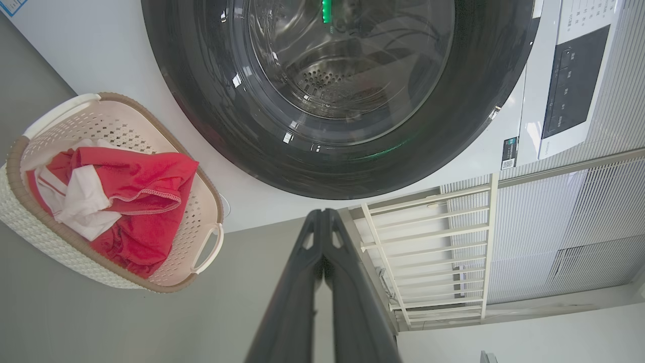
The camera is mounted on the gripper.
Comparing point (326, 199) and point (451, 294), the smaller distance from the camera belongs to point (326, 199).
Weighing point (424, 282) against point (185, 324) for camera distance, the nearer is point (185, 324).
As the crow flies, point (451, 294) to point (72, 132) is 2752 millimeters.
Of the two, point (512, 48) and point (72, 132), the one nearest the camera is point (512, 48).
